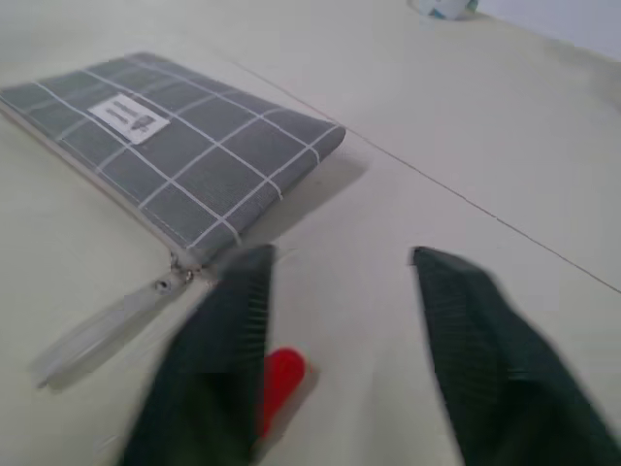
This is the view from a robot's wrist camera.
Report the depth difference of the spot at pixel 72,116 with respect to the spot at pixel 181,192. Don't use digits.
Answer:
four centimetres
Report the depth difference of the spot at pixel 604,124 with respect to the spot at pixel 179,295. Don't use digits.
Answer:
nineteen centimetres
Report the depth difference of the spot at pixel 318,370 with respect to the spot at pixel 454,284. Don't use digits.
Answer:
nine centimetres
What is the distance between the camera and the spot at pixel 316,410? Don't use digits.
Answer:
sixteen centimetres
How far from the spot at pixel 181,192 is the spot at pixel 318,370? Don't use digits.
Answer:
twelve centimetres
